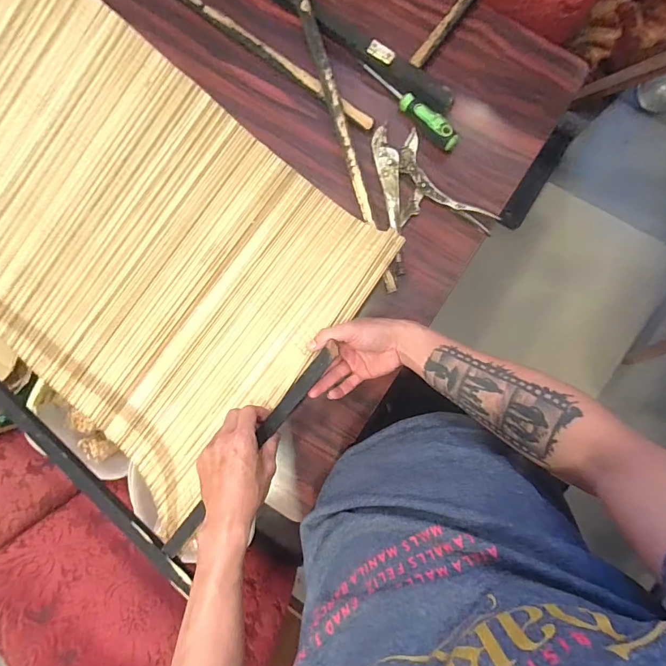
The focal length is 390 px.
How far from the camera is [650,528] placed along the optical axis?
0.235m

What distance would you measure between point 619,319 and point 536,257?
0.326 metres

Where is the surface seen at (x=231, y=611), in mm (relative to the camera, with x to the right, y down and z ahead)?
(-92, 252, 342)

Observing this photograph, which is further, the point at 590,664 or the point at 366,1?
the point at 366,1

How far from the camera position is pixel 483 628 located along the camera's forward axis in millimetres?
209

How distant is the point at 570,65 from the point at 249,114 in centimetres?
48.3

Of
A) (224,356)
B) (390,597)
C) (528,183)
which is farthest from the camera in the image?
(528,183)

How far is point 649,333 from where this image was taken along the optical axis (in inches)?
53.47

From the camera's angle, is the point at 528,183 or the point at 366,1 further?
the point at 528,183

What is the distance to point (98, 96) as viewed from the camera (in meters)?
0.628

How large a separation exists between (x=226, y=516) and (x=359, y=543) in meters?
0.131

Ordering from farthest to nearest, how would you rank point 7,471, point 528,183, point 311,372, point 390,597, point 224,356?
1. point 528,183
2. point 7,471
3. point 224,356
4. point 311,372
5. point 390,597

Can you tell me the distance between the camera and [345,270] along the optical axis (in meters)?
0.562

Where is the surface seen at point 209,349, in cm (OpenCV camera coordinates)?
(-19.4, 2.6, 61.0)

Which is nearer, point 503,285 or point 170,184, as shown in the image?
point 170,184

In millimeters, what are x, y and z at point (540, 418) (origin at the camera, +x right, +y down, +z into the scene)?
(186, 77, 353)

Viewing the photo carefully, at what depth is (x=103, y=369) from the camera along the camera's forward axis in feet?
2.055

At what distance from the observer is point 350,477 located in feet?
1.415

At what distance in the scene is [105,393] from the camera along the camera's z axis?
0.623 metres

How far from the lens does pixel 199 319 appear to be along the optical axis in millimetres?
614

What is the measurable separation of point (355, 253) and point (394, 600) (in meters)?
0.423

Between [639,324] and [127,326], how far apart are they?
4.971 feet

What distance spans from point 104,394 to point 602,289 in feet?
4.637
